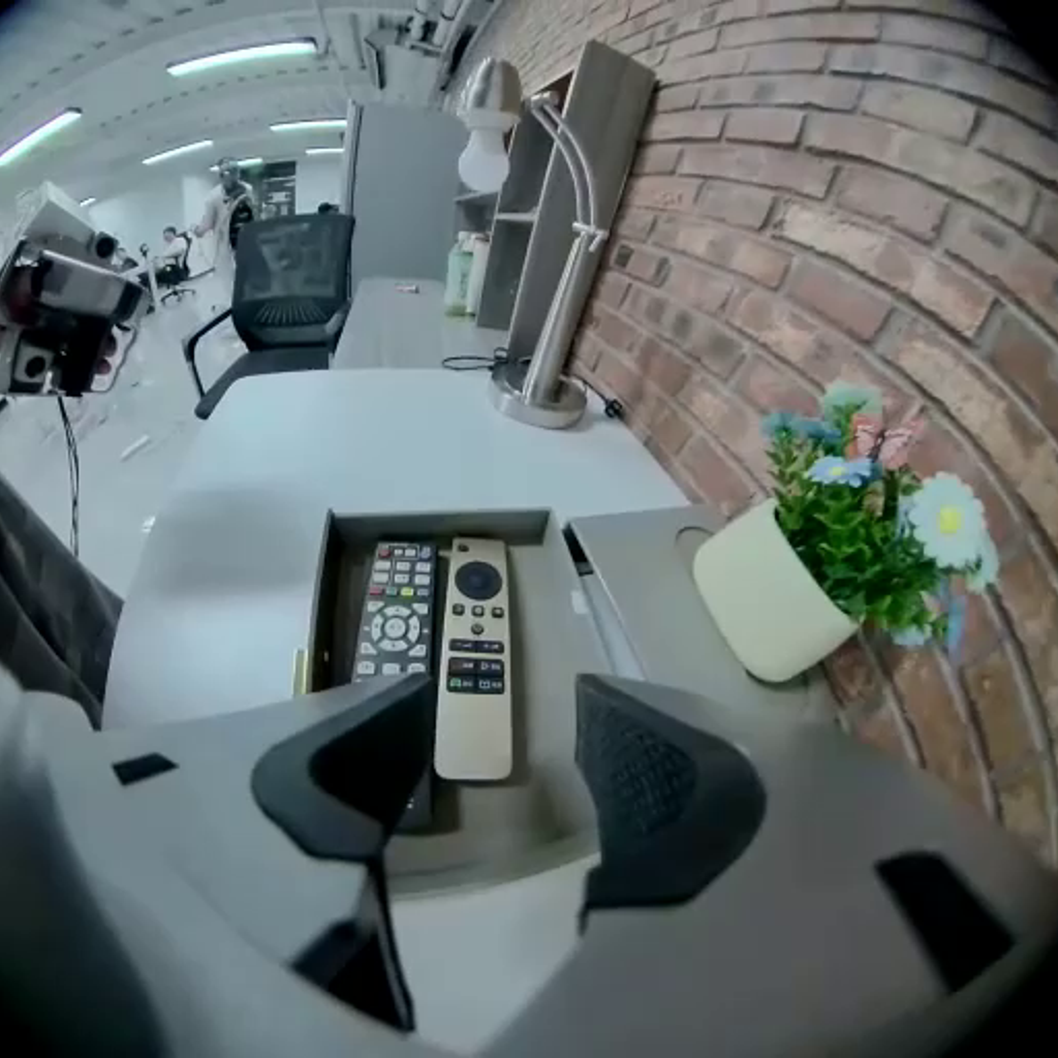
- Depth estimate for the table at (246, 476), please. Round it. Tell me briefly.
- Looks like 26 cm.
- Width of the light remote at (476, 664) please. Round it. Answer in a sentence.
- It's about 4 cm across.
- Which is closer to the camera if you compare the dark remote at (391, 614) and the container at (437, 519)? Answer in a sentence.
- The nearer one is the dark remote.
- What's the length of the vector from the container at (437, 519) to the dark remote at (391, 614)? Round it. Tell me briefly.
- About 8 cm.
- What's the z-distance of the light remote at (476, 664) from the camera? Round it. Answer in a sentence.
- The light remote at (476, 664) sits about 18 cm away.
